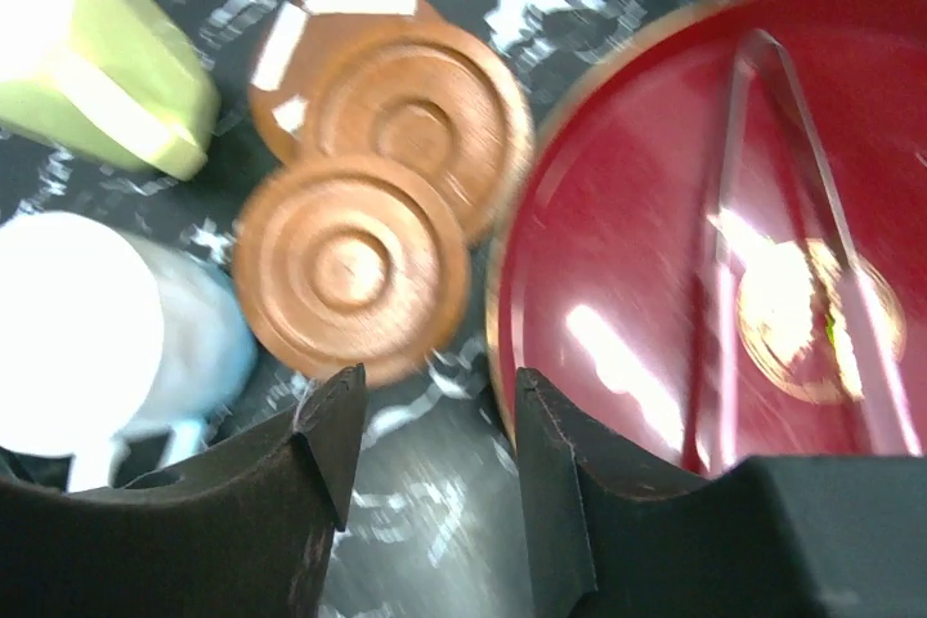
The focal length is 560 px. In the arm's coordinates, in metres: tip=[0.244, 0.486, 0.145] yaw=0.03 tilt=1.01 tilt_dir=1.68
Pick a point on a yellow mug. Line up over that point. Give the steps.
Yellow mug: pixel (79, 70)
Where the gripper would land: (479, 384)
Gap right in the picture ≈ -0.130 m
Gap up in the picture ≈ 0.111 m
Picture right, in the arm's axes = (cos(yaw), sin(yaw)) = (cos(0.03), sin(0.03)) = (1.000, 0.030)
Picture up, in the arm's axes = (-sin(yaw), cos(yaw)) = (-0.030, 1.000)
Move = gap right × picture right + gap up × picture up = -0.130 × (1.000, 0.030) + 0.111 × (-0.030, 1.000) = (-0.133, 0.107) m
New position = tip + move = (0.244, 0.486) + (-0.133, 0.107) = (0.111, 0.593) m
Length of the move = √((-0.133)² + 0.107²) = 0.171 m
Lined up already (within 0.02 m)? 0.171 ≥ 0.02, so no
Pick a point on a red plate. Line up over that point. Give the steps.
Red plate: pixel (901, 61)
Where the gripper would land: (479, 384)
Gap right in the picture ≈ 0.203 m
Gap up in the picture ≈ 0.149 m
Picture right, in the arm's axes = (cos(yaw), sin(yaw)) = (cos(0.03), sin(0.03)) = (1.000, 0.030)
Picture up, in the arm's axes = (-sin(yaw), cos(yaw)) = (-0.030, 1.000)
Move = gap right × picture right + gap up × picture up = 0.203 × (1.000, 0.030) + 0.149 × (-0.030, 1.000) = (0.199, 0.155) m
New position = tip + move = (0.244, 0.486) + (0.199, 0.155) = (0.443, 0.641) m
Length of the move = √(0.199² + 0.155²) = 0.252 m
Lined up already (within 0.02 m)? 0.252 ≥ 0.02, so no
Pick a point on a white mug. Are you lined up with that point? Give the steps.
White mug: pixel (97, 344)
Where the gripper would land: (479, 384)
Gap right in the picture ≈ -0.129 m
Gap up in the picture ≈ 0.015 m
Picture right, in the arm's axes = (cos(yaw), sin(yaw)) = (cos(0.03), sin(0.03)) = (1.000, 0.030)
Picture up, in the arm's axes = (-sin(yaw), cos(yaw)) = (-0.030, 1.000)
Move = gap right × picture right + gap up × picture up = -0.129 × (1.000, 0.030) + 0.015 × (-0.030, 1.000) = (-0.129, 0.011) m
New position = tip + move = (0.244, 0.486) + (-0.129, 0.011) = (0.115, 0.497) m
Length of the move = √((-0.129)² + 0.011²) = 0.129 m
Lined up (within 0.02 m)? 0.129 ≥ 0.02, so no
